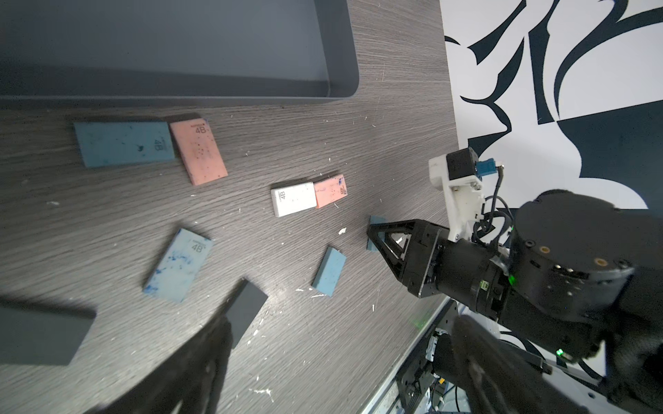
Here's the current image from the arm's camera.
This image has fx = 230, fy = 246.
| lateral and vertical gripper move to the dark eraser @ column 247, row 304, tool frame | 3.0 in left and 2.9 in down |
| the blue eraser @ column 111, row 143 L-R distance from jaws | 5.5 in left |
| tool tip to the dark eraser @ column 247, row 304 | 5.1 in |
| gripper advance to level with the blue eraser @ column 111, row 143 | 3.1 in |
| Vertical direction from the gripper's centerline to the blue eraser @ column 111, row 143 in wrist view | up |
